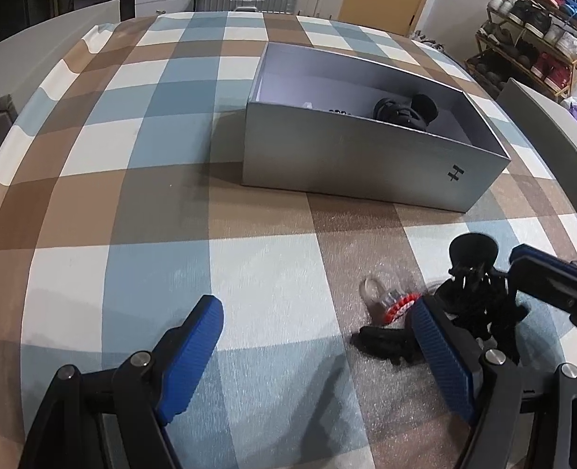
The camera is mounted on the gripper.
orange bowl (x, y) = not in this picture
the surface at (x=294, y=292) z-depth (cm) = 15.4
measured depth of the surface at (x=234, y=153) (cm) = 20.4
